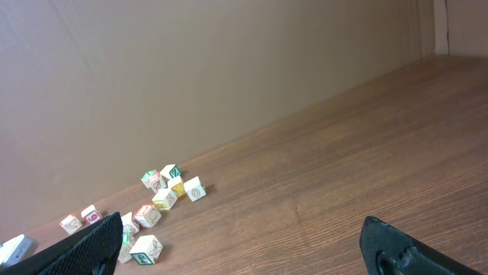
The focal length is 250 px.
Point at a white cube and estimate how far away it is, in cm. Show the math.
Location: (146, 249)
Edges: (135, 242), (157, 257)
Span in the image = √((157 - 135)² + (257 - 242)²) = 27 px
True span ≈ 3.9 cm
Depth = focal length · true span / span in the image = 250 · 3.9 / 27 = 36.1 cm
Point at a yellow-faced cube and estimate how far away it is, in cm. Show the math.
Location: (175, 183)
Edges: (172, 178), (181, 195)
Span in the image = √((181 - 172)² + (195 - 178)²) = 19 px
True span ≈ 3.9 cm
Depth = focal length · true span / span in the image = 250 · 3.9 / 19 = 51.3 cm
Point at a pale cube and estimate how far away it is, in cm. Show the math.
Location: (148, 215)
Edges: (140, 223), (155, 207)
Span in the image = √((155 - 140)² + (223 - 207)²) = 22 px
True span ≈ 3.8 cm
Depth = focal length · true span / span in the image = 250 · 3.8 / 22 = 43.2 cm
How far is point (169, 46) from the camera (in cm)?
54.3
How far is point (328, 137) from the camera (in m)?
0.47
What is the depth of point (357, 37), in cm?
57.4
